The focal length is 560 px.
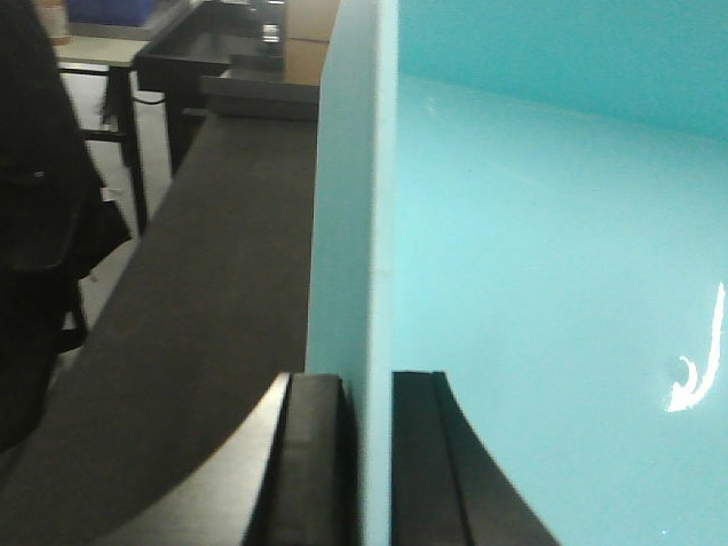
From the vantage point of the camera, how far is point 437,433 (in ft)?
0.291

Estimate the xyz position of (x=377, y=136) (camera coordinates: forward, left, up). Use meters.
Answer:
(0.108, -0.003, 0.026)

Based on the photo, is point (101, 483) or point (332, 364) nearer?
point (332, 364)

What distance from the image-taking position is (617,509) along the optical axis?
0.199 metres

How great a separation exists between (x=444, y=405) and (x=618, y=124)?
206 millimetres

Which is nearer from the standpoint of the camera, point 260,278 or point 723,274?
point 723,274

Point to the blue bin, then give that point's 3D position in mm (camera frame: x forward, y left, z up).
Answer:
(536, 284), at (217, -65, -4)

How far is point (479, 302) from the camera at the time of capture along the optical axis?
20.5 centimetres

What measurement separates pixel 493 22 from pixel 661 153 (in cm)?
10.3

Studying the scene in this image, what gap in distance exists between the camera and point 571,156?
0.786 ft

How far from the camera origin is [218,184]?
0.881 metres

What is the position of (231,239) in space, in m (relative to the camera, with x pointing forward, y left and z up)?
(0.776, 0.183, 0.046)

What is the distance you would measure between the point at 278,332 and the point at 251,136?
51.3 cm

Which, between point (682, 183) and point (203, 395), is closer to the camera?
point (682, 183)

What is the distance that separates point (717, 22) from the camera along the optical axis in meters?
0.233

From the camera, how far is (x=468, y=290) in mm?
206

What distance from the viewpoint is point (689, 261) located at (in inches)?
9.83
